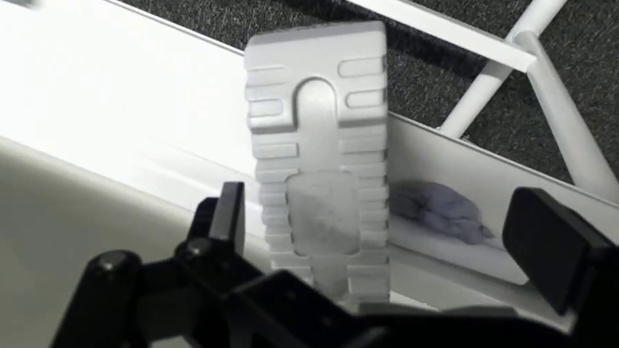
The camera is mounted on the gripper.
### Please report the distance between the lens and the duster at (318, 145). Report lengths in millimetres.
It's about 184 millimetres away.

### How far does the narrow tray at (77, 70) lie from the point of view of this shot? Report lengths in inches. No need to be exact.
I'd estimate 10 inches.

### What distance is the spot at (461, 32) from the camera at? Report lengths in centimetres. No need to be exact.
The camera is 66 centimetres from the spot at (461, 32).

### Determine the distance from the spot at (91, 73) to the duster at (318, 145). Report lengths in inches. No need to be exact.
6 inches

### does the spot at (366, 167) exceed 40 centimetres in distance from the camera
No.

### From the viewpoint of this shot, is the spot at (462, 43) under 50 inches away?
Yes.

